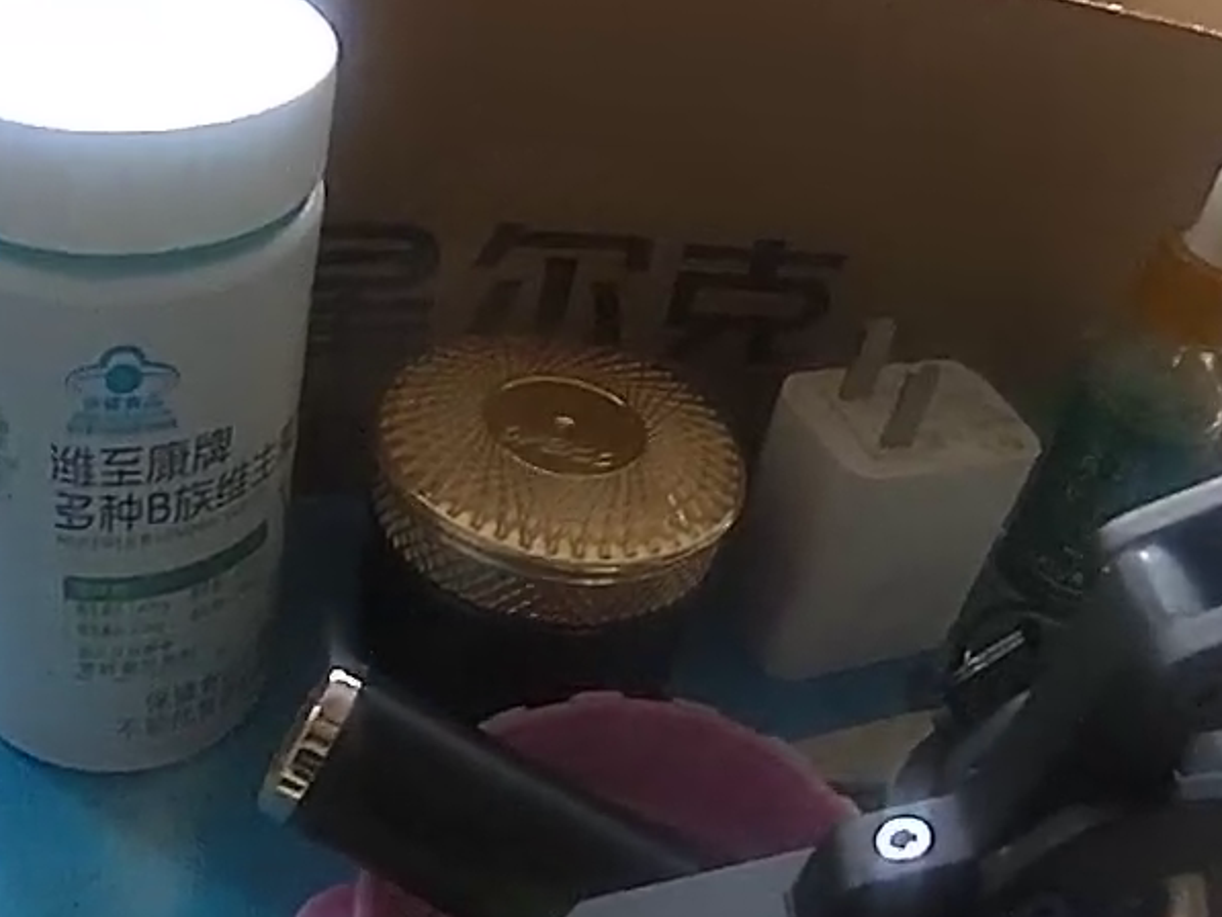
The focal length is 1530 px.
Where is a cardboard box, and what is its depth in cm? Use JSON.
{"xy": [744, 31], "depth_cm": 22.5}
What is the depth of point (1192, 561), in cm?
12.3
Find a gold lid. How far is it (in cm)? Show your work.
Location: (561, 486)
Edge pixels: (377, 467), (741, 501)
Apparent size = sqrt((741 - 377)^2 + (501 - 467)^2) = 366 px
True size: about 5.5 cm
Distance = focal length * true size / apparent size = 1530 * 5.5 / 366 = 23.0 cm
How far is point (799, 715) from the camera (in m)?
0.267
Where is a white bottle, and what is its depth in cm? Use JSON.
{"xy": [117, 125], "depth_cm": 15.0}
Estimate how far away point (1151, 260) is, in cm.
25.7
